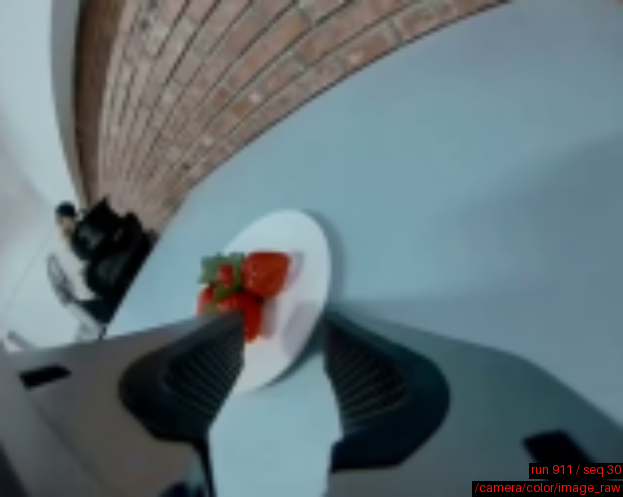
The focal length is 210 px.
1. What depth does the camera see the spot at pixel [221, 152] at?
In camera coordinates, the spot at pixel [221, 152] has a depth of 57.7 centimeters.
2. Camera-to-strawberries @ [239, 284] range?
In this image, the depth of the strawberries @ [239, 284] is roughly 14.2 centimeters.
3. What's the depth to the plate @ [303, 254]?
Seen from the camera, the plate @ [303, 254] lies at a depth of 14.4 centimeters.
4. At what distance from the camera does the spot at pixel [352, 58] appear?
From the viewpoint of this photo, the spot at pixel [352, 58] is 29.6 centimeters away.
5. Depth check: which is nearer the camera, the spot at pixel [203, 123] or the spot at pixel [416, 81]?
Of the spot at pixel [203, 123] and the spot at pixel [416, 81], the shallower in depth is the spot at pixel [416, 81].
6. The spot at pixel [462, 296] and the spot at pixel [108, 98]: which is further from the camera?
Between the spot at pixel [462, 296] and the spot at pixel [108, 98], the one lying at greater depth is the spot at pixel [108, 98].
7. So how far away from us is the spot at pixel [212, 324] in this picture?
The z-distance from the camera to the spot at pixel [212, 324] is 8.0 centimeters.
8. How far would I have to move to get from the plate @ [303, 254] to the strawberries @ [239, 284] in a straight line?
The 3D distance between the plate @ [303, 254] and the strawberries @ [239, 284] comes to 5.0 centimeters.
